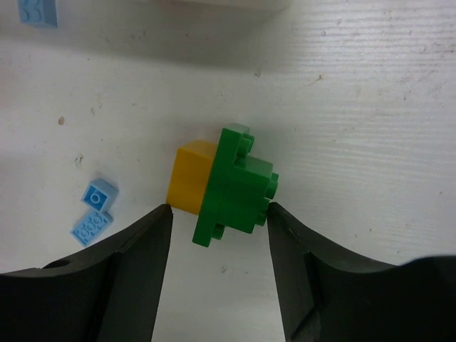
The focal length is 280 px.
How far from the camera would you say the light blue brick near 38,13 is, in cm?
15.5

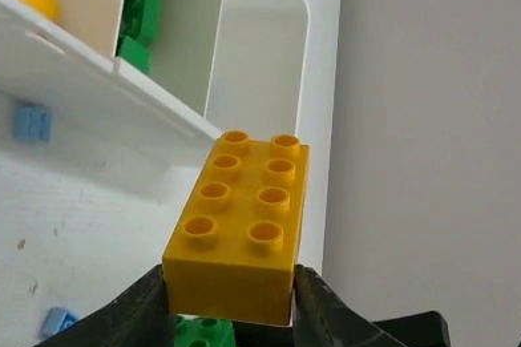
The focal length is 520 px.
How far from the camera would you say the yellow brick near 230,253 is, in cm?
12.6

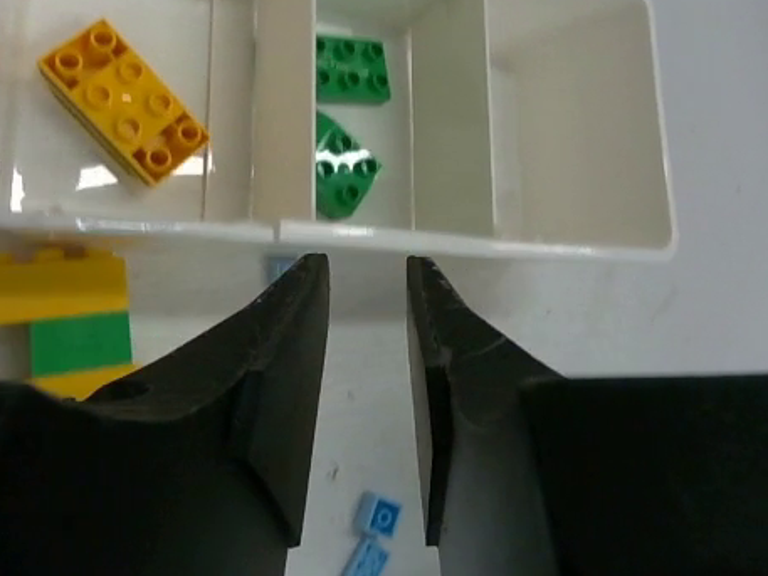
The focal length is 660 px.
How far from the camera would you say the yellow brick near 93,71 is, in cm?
25.3

